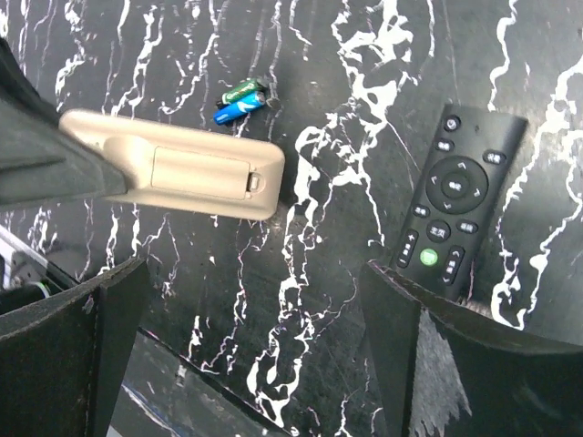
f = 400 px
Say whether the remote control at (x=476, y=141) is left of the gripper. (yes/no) No.
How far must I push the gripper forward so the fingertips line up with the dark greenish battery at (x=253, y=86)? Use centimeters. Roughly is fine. 17
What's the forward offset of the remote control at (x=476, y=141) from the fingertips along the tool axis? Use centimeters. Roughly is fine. 7
